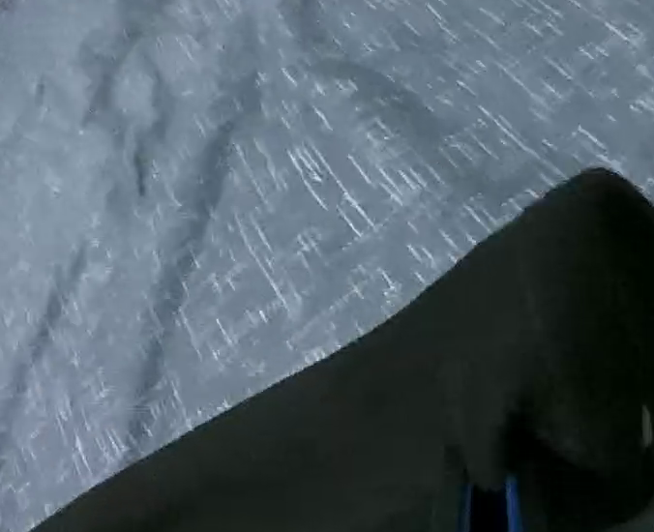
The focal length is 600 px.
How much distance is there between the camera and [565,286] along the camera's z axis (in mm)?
105

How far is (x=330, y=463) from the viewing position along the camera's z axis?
14.7cm

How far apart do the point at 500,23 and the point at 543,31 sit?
0.017 m

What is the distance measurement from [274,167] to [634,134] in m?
0.124

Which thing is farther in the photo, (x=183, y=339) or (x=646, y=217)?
(x=183, y=339)

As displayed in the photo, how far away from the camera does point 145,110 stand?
0.907ft

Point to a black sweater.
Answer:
[314, 423]

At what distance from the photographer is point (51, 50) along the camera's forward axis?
376 millimetres

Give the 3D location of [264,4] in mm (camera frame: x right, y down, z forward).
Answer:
(-36, -124, 265)

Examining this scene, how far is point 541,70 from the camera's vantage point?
0.173 meters

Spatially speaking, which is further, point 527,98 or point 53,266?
point 53,266

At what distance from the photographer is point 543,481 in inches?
3.78

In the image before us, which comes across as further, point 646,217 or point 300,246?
point 300,246

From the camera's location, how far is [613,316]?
0.104 m

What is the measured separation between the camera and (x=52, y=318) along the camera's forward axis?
0.829ft

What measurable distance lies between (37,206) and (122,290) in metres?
0.112

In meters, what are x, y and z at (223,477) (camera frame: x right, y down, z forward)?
(-0.030, 0.056, 0.155)

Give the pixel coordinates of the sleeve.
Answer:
(584,315)

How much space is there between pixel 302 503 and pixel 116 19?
315mm
